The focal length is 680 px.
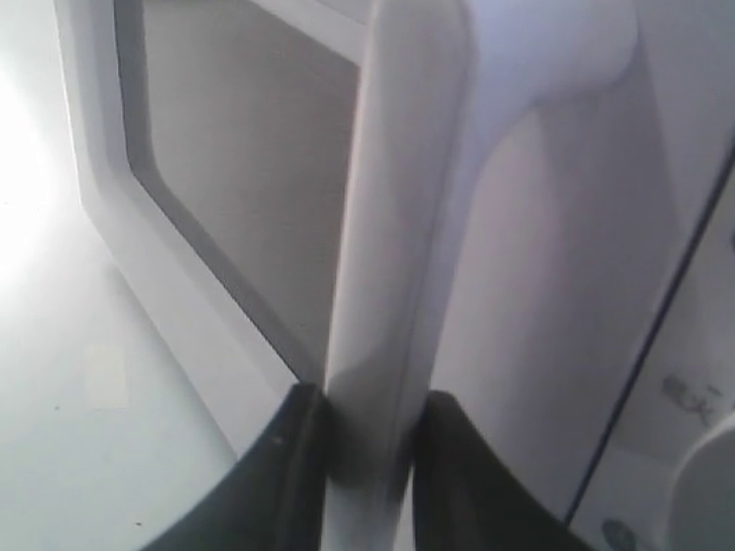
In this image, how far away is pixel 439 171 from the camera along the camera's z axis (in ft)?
0.286

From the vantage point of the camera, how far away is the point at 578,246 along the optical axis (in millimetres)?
105

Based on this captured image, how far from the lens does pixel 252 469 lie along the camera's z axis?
0.087m

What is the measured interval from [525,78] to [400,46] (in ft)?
0.053

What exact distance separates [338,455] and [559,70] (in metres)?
0.069

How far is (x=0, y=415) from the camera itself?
0.260 metres

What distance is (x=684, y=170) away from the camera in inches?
3.59

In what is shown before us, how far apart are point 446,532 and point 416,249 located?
0.118 feet

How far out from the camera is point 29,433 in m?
0.255

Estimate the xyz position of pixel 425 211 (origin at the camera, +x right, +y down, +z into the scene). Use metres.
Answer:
(0.008, -0.008, 0.090)

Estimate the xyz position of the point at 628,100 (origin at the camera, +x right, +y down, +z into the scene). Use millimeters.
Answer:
(36, -24, 94)

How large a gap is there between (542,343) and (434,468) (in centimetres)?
3.3

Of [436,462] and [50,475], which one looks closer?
[436,462]

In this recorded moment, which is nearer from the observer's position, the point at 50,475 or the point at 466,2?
the point at 466,2

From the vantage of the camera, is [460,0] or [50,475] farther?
[50,475]

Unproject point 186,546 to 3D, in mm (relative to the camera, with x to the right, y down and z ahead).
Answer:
(-18, 27, 71)

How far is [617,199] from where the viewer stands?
0.324 feet

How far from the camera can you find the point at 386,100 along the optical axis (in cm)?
8.7

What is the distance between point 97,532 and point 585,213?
0.194 meters

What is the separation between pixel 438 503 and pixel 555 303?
0.130ft

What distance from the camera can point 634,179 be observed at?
3.79 inches
